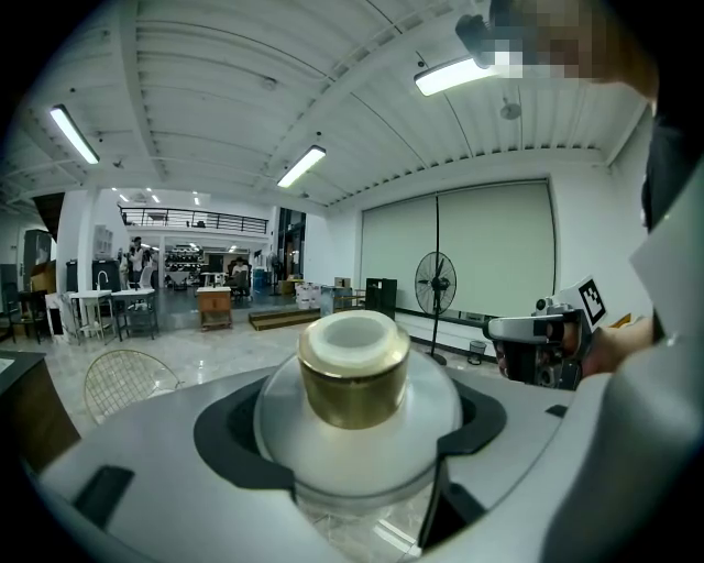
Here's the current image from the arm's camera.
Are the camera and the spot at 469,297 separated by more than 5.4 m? No.
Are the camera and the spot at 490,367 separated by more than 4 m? No.
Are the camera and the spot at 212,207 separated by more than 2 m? Yes.
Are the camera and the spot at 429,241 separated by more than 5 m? No.
